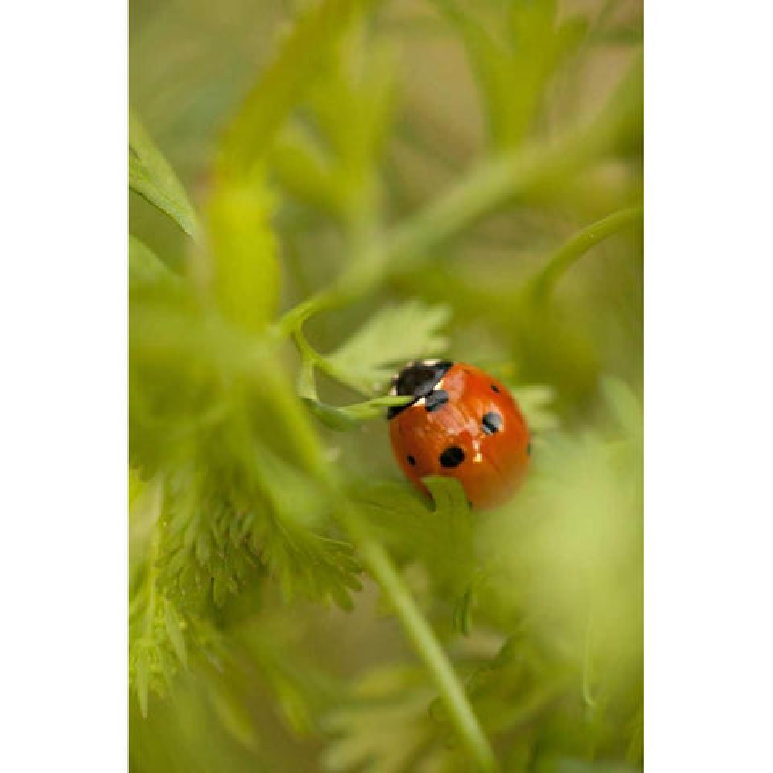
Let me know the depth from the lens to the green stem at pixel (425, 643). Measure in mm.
83 mm
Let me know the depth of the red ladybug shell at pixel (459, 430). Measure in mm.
83 mm
